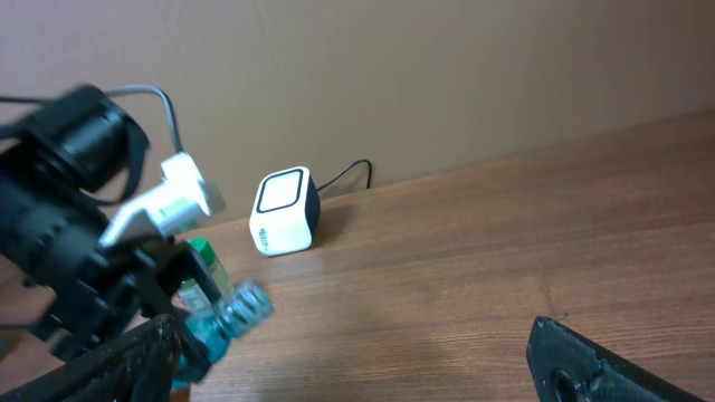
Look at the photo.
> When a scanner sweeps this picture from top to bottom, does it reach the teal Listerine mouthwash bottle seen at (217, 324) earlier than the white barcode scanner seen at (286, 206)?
No
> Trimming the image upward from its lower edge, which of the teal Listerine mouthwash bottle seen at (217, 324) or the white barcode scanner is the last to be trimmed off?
The white barcode scanner
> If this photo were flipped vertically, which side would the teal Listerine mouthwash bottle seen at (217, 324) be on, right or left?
Left
